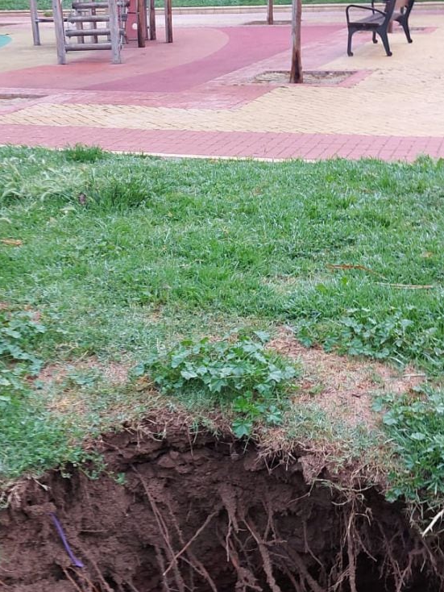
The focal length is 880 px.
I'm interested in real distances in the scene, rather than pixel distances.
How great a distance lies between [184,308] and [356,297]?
0.84 m

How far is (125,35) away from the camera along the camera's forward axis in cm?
1686

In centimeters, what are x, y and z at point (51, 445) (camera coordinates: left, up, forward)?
(65, -57, 329)

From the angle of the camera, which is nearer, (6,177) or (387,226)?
(387,226)

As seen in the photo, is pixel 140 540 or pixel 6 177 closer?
pixel 140 540

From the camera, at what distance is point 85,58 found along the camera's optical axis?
16274mm

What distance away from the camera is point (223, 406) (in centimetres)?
349

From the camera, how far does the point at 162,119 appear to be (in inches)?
382

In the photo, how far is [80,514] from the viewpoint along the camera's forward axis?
3306mm

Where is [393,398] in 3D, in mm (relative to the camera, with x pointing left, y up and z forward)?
(-681, -407, 3489)

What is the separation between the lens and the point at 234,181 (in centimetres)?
643

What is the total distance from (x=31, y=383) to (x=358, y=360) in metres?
1.41

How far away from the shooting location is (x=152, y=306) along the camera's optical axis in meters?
4.33

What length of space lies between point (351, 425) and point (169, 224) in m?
2.47

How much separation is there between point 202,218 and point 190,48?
12303 mm

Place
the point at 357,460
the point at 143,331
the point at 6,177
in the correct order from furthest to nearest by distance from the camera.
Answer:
the point at 6,177 > the point at 143,331 > the point at 357,460

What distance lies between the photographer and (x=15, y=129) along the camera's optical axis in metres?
9.02

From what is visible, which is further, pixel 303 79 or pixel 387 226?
pixel 303 79

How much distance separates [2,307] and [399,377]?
6.48 ft

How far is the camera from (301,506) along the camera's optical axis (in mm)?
3444

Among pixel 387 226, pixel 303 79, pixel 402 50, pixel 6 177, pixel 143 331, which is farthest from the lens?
pixel 402 50

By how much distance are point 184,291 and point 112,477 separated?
4.25 ft

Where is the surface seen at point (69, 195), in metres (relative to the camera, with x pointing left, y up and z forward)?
(1.03, 0.68, 5.98)
